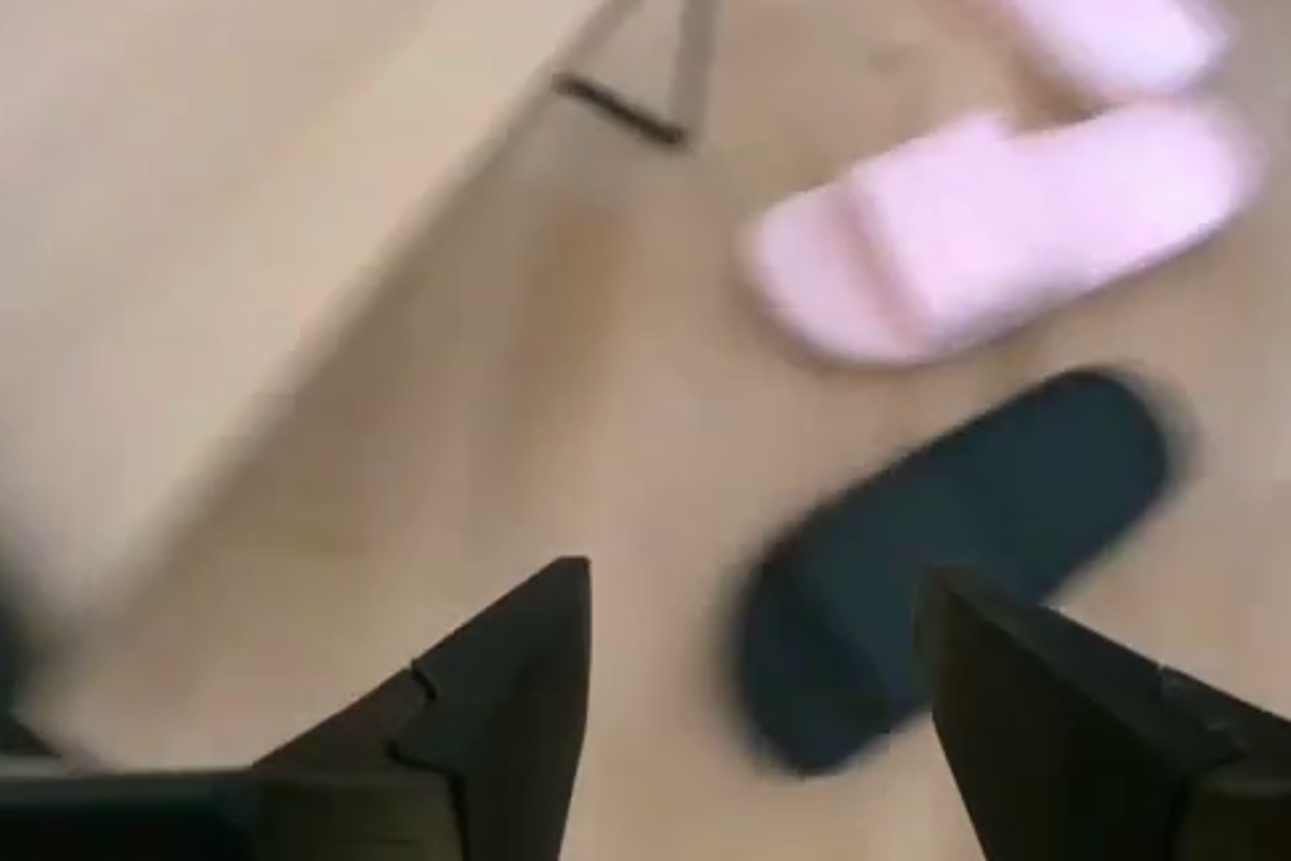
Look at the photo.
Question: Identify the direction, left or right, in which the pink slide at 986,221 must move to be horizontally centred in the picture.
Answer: Left

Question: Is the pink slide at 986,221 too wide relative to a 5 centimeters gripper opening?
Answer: Yes

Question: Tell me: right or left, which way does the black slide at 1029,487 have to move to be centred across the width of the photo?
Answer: Left

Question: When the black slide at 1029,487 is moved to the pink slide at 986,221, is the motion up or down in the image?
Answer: Up

